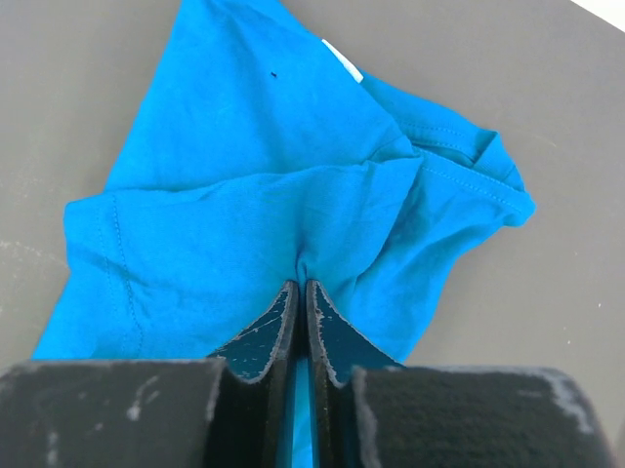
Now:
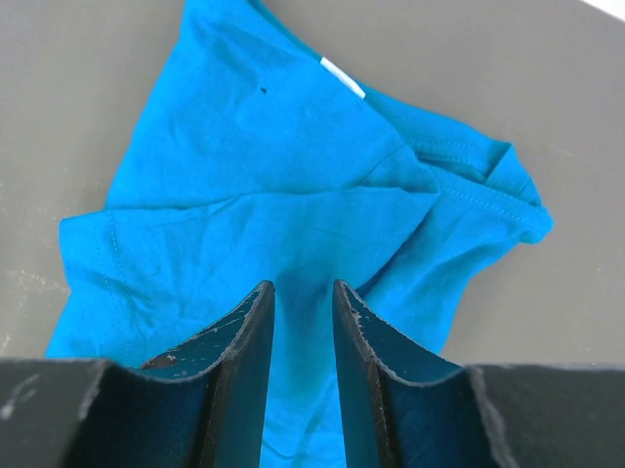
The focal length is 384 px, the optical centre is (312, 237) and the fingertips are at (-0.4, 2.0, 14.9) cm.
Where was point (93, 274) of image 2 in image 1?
[93, 256]
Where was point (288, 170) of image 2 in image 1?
[295, 152]
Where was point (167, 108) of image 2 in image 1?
[173, 84]
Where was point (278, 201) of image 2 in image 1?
[278, 181]
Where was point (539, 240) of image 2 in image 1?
[522, 223]
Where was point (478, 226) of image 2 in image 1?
[467, 209]
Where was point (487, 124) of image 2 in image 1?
[477, 113]
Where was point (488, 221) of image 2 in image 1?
[477, 204]
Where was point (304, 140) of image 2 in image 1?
[311, 124]
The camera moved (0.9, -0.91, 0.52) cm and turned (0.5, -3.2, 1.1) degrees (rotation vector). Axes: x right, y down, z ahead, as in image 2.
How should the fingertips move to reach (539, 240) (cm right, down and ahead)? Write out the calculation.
In image 1: (522, 223)
Lens distortion: small
Corrected for the turn = (522, 223) rotated by (-0.5, 3.2, -1.1) degrees = (550, 222)
Shift in y = 222 - 240 = -18 px
Pixels from centre = 222 - 237 = -15 px
Depth = (focal length * move down - pixels from centre * move ahead) / shift = (384 * (-0.91) - (-15) * 0.52) / (-18) = (-349.44 - (-7.8)) / (-18) = -341.64 / (-18) = 19.0 cm
Right of the camera = (x - centre x) * depth / focal length = (539 - 312) * 19.0 / 384 = 11.2 cm
Down from the camera = (y - centre y) * depth / focal length = (240 - 237) * 19.0 / 384 = 0.1 cm
Offset = (right, down, depth) - fingertips = (11.2, 0.1, 19.0) - (-0.4, 2.0, 14.9) = (11.6, -1.9, 4.1) cm
Would the fingertips close on that exact spot? no
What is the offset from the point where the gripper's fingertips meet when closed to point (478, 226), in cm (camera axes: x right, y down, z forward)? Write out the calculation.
In image 1: (467, 209)
Lens distortion: small
Corrected for the turn = (467, 209) rotated by (-0.5, 3.2, -1.1) degrees = (492, 208)
Shift in y = 208 - 226 = -18 px
Pixels from centre = 208 - 237 = -29 px
Depth = (focal length * move down - pixels from centre * move ahead) / shift = (384 * (-0.91) - (-29) * 0.52) / (-18) = (-349.44 - (-15.08)) / (-18) = -334.36 / (-18) = 18.6 cm
Right of the camera = (x - centre x) * depth / focal length = (478 - 312) * 18.6 / 384 = 8.0 cm
Down from the camera = (y - centre y) * depth / focal length = (226 - 237) * 18.6 / 384 = -0.5 cm
Offset = (right, down, depth) - fingertips = (8.0, -0.5, 18.6) - (-0.4, 2.0, 14.9) = (8.4, -2.5, 3.7) cm
Would the fingertips close on that exact spot? no
